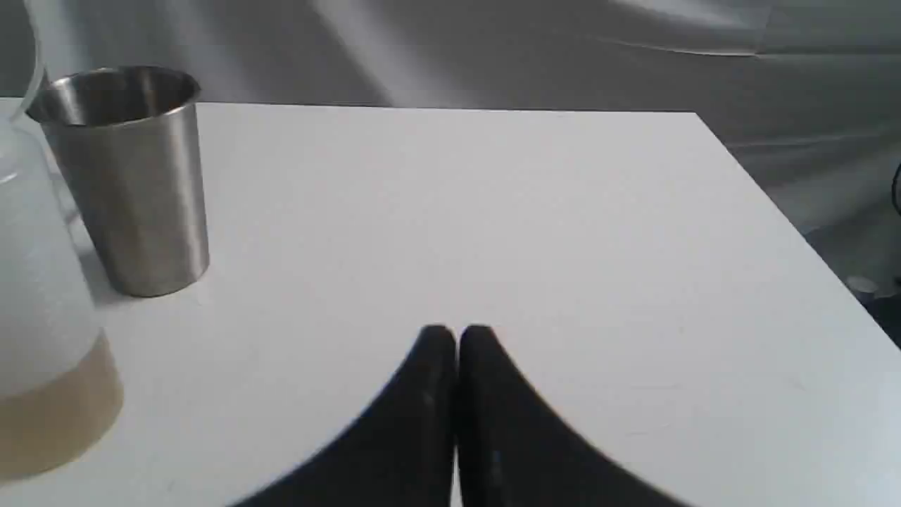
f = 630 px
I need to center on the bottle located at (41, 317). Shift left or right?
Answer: Left, that's it.
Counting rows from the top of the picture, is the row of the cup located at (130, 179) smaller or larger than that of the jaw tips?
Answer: The row number is smaller for the cup located at (130, 179).
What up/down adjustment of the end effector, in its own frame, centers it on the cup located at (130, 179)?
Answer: In gripper coordinates, the vertical correction needed to align with the cup located at (130, 179) is 0.031 m down.
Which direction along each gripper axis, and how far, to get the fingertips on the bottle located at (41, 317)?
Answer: You'd move 0.176 m to the left, 0.060 m down and 0.130 m forward.
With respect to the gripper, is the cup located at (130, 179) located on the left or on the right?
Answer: Confirmed: left.
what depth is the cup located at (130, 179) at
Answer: Roughly 0.354 m from the viewpoint.
